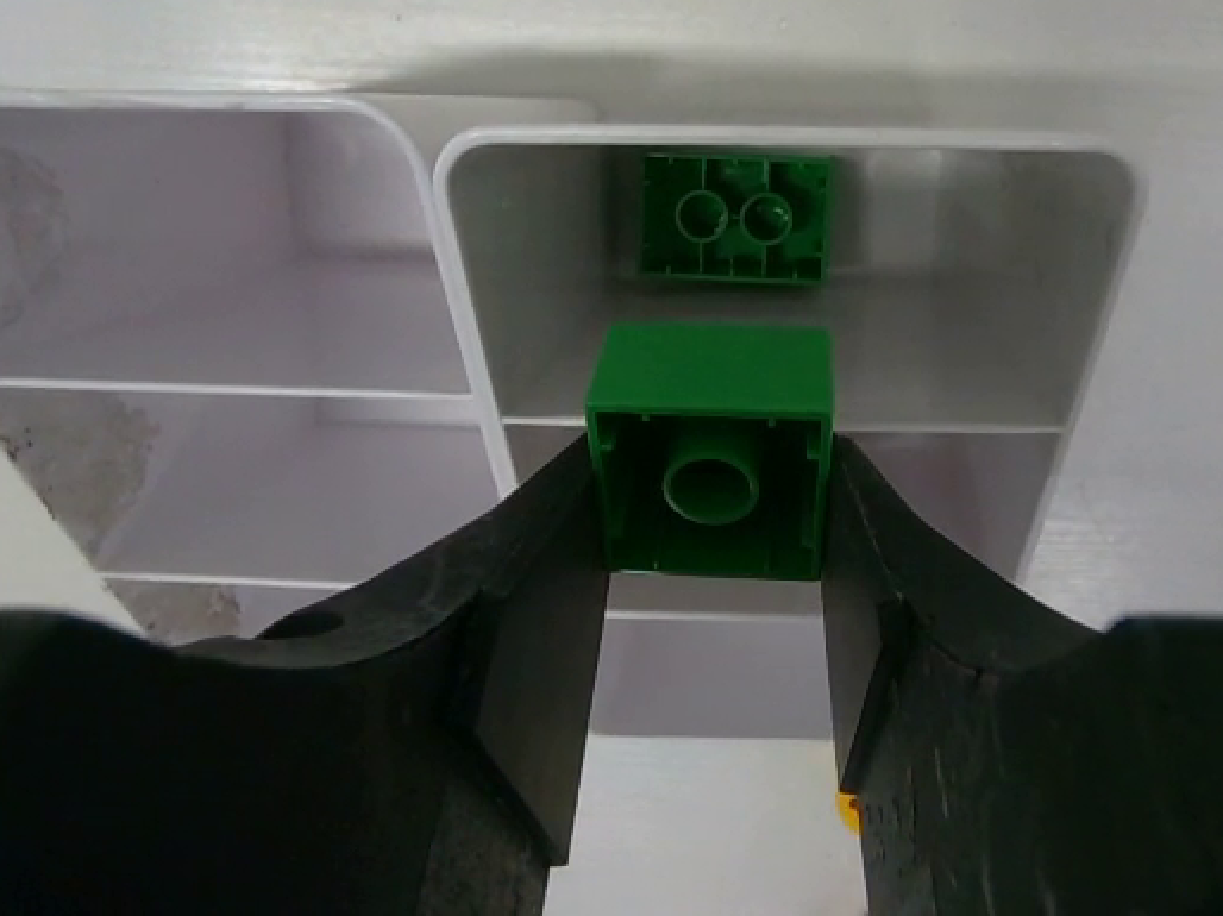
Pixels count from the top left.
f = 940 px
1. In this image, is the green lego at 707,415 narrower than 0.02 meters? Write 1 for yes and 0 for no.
0
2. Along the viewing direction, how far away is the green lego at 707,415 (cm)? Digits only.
12.6
